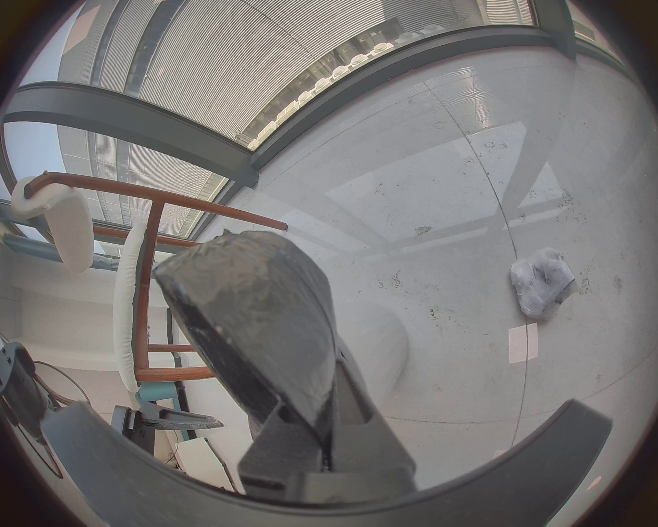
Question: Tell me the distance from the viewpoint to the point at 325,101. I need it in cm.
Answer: About 48.8 centimetres.

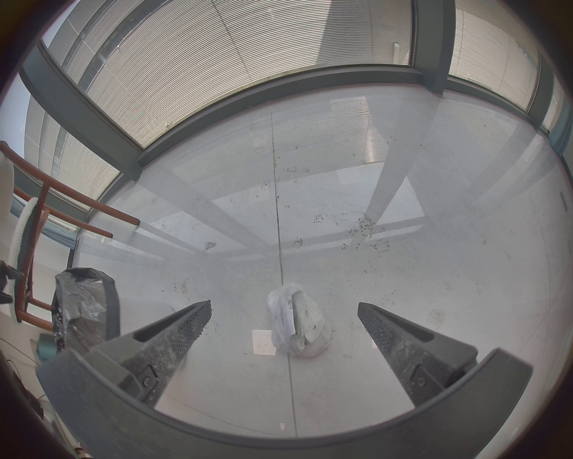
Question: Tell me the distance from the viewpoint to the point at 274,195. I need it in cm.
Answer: About 31.6 centimetres.

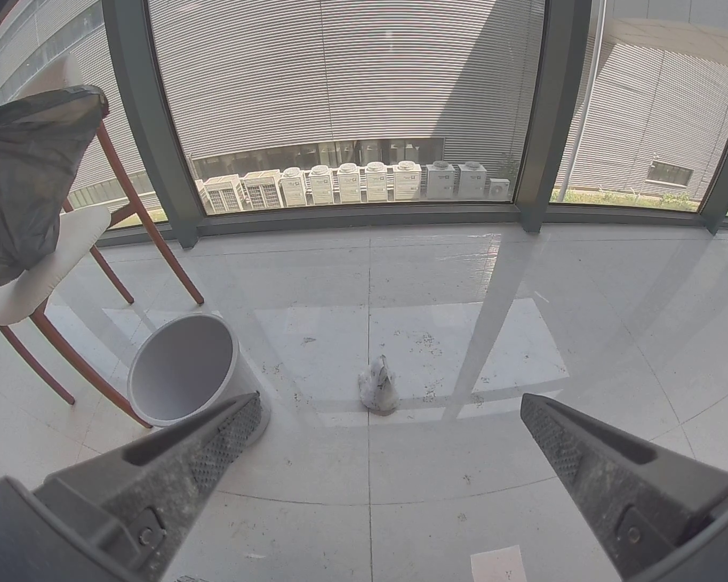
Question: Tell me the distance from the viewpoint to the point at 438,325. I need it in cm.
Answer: About 74.3 centimetres.

